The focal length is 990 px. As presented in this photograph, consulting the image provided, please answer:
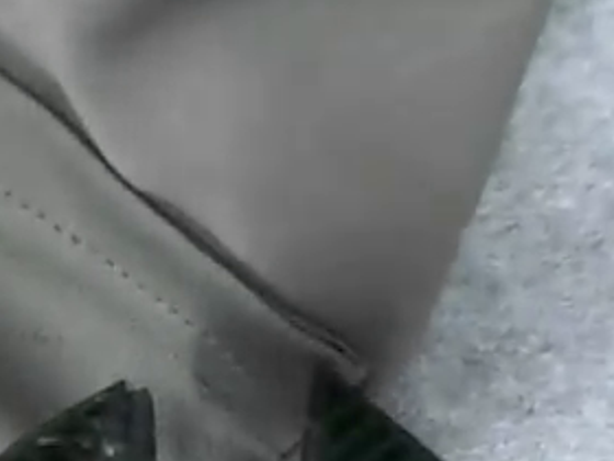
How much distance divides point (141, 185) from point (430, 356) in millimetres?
53

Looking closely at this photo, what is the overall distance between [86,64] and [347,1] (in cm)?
3.4

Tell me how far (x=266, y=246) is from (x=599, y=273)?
49mm

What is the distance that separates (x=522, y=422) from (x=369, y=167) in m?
0.055

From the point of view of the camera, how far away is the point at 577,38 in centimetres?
13.3

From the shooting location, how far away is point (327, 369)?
0.146 m

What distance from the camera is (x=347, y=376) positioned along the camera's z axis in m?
0.146

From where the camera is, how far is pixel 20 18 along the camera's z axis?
0.417 feet

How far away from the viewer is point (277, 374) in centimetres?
14.7

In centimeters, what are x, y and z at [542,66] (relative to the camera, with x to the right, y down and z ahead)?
(3.0, -2.1, 13.5)

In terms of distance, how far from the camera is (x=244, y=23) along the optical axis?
127 millimetres

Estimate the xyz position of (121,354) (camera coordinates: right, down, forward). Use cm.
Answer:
(-2.8, 1.9, 14.7)

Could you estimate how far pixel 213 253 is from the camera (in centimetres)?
14.2

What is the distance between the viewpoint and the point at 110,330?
0.146m

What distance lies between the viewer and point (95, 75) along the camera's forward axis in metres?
0.129

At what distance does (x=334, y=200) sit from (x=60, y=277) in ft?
0.137

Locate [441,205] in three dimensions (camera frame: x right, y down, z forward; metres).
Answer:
(0.018, -0.003, 0.139)

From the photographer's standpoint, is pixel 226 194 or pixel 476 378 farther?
pixel 476 378
